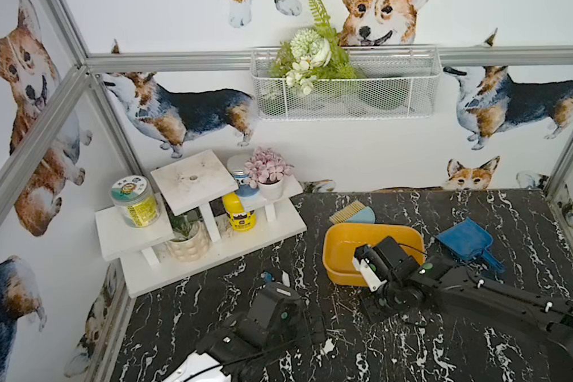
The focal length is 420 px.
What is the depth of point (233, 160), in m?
0.980
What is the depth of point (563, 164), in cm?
118.5
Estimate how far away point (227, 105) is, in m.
1.056
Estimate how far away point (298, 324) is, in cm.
73.8
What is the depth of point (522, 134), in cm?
113.6
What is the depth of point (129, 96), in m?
1.021
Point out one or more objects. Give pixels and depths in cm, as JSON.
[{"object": "small green plant woven pot", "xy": [190, 239], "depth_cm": 102.7}, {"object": "pink flowers in white pot", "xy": [266, 171], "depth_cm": 92.9}, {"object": "yellow bottle with blue cap", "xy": [241, 220], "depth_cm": 109.3}, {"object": "white tiered display shelf", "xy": [212, 223], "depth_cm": 106.2}, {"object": "artificial green white flower bouquet", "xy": [316, 53], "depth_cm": 78.5}]
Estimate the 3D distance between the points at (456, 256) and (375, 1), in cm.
62.0
